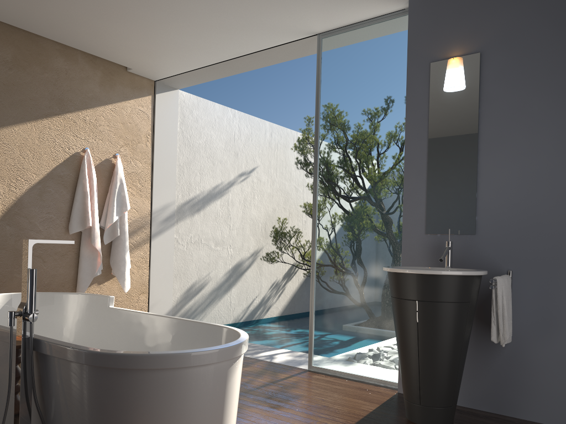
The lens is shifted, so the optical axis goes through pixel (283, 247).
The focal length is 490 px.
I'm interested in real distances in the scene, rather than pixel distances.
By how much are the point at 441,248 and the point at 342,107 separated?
1.53m

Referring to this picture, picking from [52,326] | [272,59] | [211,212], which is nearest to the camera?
[52,326]

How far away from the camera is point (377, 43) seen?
402 centimetres

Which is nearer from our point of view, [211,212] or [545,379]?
[545,379]

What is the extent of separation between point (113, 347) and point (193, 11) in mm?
2732

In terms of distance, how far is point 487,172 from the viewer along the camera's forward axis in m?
3.36

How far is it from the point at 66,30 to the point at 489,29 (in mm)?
3587

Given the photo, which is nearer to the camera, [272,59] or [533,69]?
[533,69]

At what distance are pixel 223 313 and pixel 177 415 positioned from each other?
4.73 m

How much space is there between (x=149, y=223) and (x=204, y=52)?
203 cm

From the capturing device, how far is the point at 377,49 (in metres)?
4.02

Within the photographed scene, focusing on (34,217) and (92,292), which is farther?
(92,292)

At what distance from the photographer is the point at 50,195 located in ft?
15.7

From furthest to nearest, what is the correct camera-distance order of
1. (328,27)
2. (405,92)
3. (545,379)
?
(328,27), (405,92), (545,379)

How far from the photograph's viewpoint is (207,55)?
4.92 metres

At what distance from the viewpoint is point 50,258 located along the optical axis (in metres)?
4.79

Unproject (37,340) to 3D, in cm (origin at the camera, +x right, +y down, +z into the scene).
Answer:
(-111, 42, 221)

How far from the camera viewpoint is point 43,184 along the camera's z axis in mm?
4723

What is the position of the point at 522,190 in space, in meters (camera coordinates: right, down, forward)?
(1.58, -0.37, 3.23)

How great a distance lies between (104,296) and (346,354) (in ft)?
6.59

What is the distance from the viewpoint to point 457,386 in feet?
9.95

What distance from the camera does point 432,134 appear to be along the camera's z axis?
359 cm

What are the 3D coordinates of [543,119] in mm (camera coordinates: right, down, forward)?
(1683, -829, 3164)
